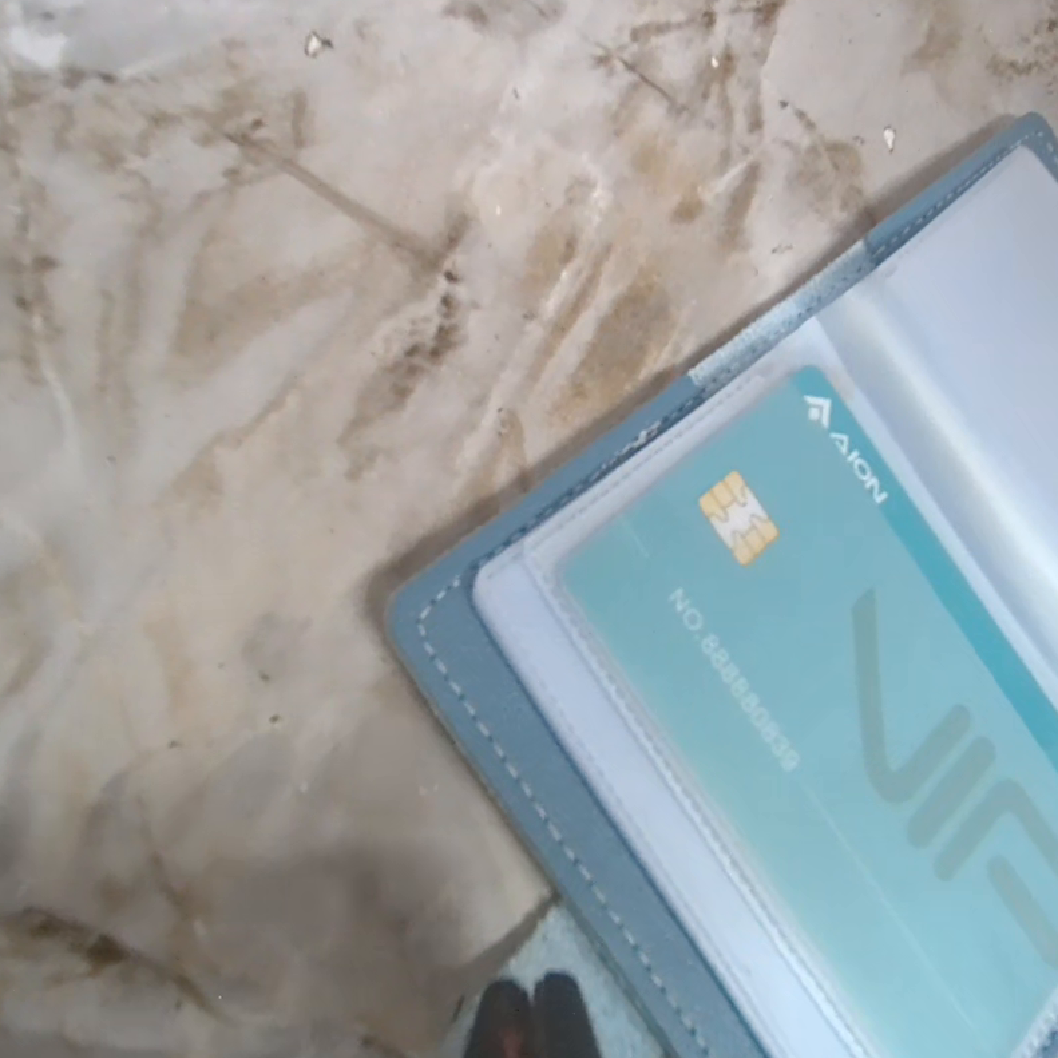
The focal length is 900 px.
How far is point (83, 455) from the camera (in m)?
0.109
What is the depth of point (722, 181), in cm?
15.1
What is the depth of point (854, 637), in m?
0.130
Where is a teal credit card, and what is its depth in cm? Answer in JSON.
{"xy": [932, 836], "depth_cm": 12.6}
